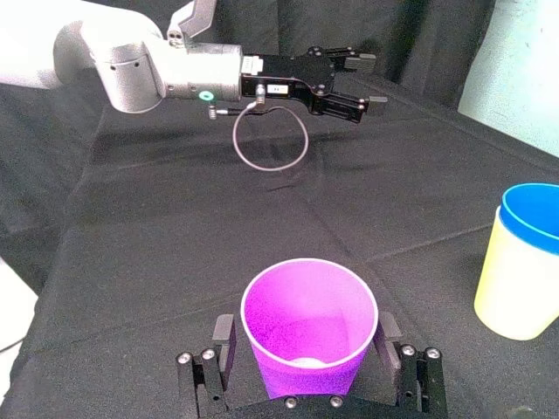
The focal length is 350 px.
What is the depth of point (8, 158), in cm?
79.7
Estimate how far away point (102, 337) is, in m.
0.24
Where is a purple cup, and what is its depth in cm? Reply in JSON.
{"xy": [309, 313], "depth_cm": 20.5}
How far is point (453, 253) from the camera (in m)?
0.31
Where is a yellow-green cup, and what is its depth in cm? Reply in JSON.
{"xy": [517, 296], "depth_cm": 21.3}
